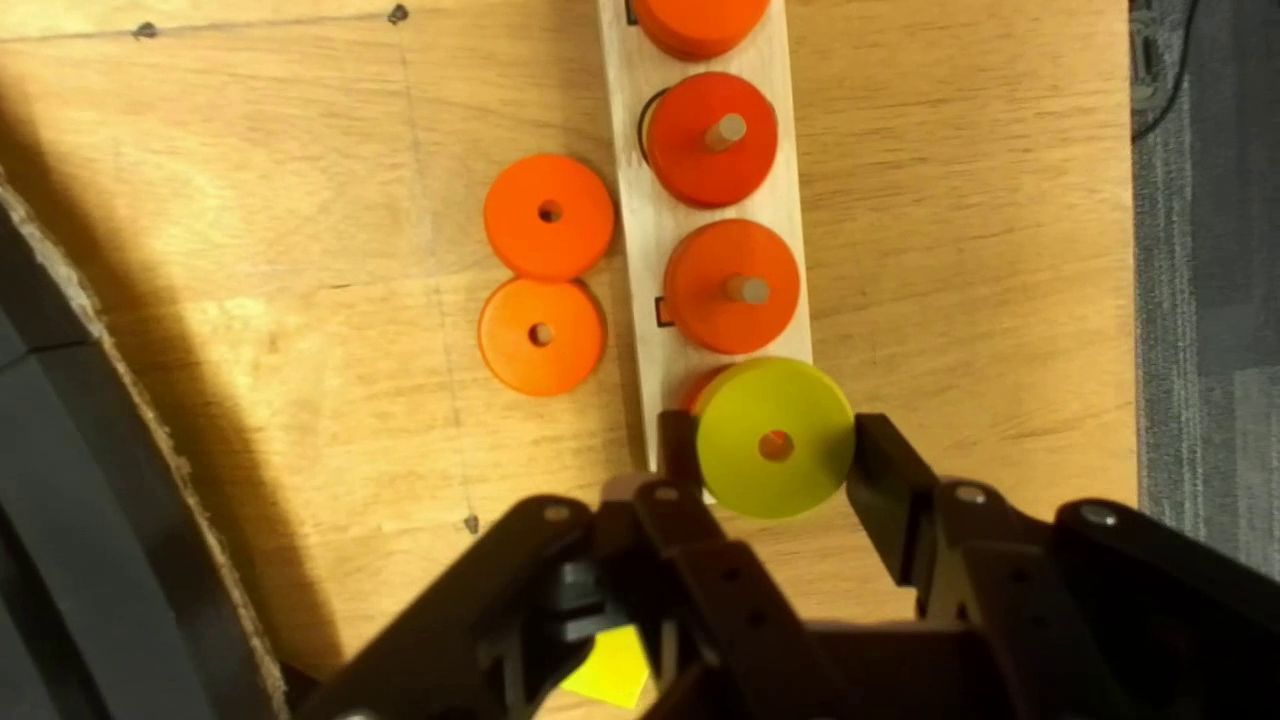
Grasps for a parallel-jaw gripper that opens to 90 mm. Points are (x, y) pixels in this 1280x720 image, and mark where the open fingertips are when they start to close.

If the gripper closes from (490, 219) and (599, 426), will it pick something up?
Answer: No

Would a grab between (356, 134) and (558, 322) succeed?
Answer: No

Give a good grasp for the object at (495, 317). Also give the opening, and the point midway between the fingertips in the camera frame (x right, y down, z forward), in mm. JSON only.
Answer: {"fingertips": [[419, 257], [676, 249]], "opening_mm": 77, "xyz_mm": [-28, -33, 220]}

